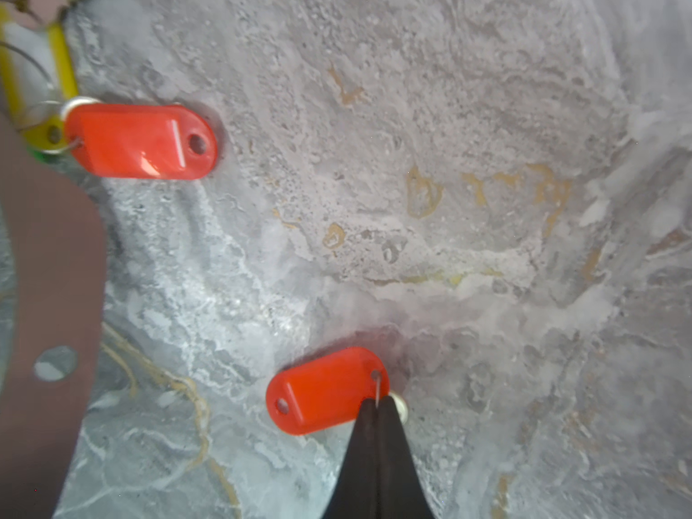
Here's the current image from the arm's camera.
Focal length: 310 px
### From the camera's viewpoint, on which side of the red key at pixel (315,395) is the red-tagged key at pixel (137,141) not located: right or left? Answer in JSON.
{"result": "right"}

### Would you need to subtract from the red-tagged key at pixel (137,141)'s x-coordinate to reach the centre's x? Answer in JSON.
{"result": "no"}

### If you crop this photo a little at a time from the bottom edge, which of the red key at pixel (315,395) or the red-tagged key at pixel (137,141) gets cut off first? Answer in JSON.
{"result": "the red key"}

